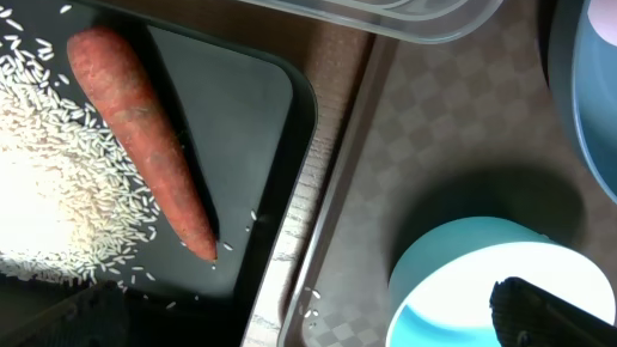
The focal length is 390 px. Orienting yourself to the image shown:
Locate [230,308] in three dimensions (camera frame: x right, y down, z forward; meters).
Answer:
(-0.050, 0.086, 0.249)

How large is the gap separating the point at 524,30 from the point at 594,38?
0.034 meters

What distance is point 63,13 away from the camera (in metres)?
0.176

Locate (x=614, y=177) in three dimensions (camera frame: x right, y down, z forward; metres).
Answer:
(0.149, 0.002, 0.188)

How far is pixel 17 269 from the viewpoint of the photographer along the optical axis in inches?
9.11

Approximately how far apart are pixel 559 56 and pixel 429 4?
106 millimetres

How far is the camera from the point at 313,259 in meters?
0.236

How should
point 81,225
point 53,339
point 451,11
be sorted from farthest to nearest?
point 81,225 > point 451,11 > point 53,339

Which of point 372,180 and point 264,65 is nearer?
point 264,65

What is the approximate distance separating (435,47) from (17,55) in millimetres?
202

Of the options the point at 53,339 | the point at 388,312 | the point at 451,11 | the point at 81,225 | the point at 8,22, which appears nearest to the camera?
the point at 53,339

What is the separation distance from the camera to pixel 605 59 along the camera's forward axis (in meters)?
0.192

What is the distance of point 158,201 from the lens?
0.198m

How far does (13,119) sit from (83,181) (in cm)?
4.4

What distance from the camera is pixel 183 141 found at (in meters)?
0.204

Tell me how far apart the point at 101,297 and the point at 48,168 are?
15.2cm

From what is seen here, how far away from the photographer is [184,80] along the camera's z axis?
0.191m

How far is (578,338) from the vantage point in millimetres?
67

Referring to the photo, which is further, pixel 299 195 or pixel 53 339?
pixel 299 195

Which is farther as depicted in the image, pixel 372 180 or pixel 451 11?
pixel 372 180

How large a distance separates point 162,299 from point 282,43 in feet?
0.570

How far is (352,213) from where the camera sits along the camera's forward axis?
0.224 m

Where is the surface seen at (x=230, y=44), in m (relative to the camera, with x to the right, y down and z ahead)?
(-0.037, -0.061, 0.183)
